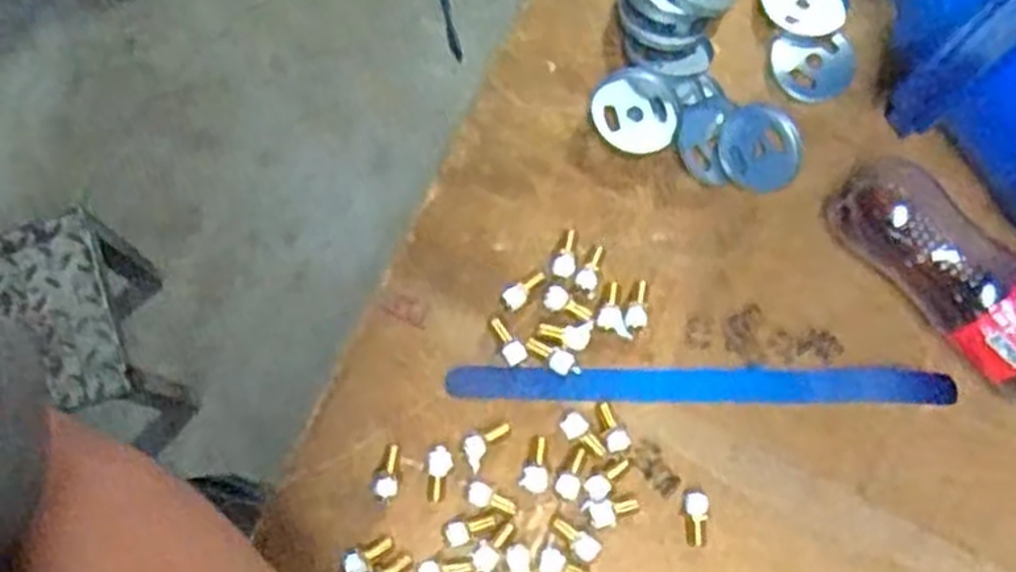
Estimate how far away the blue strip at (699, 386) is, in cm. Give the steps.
Edge pixels: (445, 386), (958, 386)
Real span ≈ 28.2 cm
Apparent span = 958 - 445 = 513 px
Focal length ≈ 920 px
Depth = focal length × real span / apparent span = 920 × 28.2 / 513 = 50.6 cm
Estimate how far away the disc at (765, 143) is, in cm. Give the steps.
Edge pixels: (759, 103), (759, 194)
Real span ≈ 5.3 cm
Apparent span = 194 - 103 = 91 px
Depth = focal length × real span / apparent span = 920 × 5.3 / 91 = 53.6 cm
